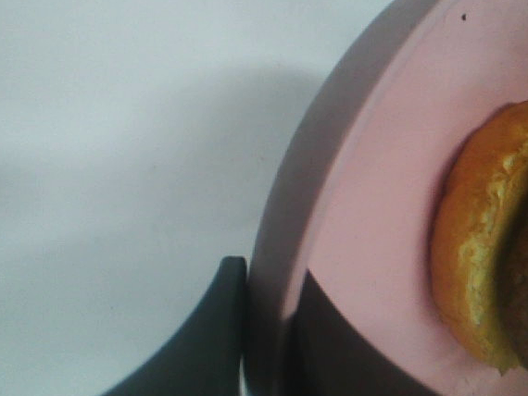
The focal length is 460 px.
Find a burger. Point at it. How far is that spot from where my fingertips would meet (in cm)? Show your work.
Where the fingertips would meet: at (258, 288), depth ≈ 12.0 cm
Burger: at (480, 261), depth ≈ 13.9 cm
Forward = object depth - fingertip depth = 13.9 - 12.0 = 1.9 cm
Right of the fingertips ≈ 6.6 cm
Down from the fingertips ≈ -0.3 cm
Total distance = √(forward² + right² + down²) = √(1.9² + 6.6² + (-0.3)²) = 6.9 cm
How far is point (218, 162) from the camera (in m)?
0.276
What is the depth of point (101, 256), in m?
0.246
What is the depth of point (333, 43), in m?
0.309
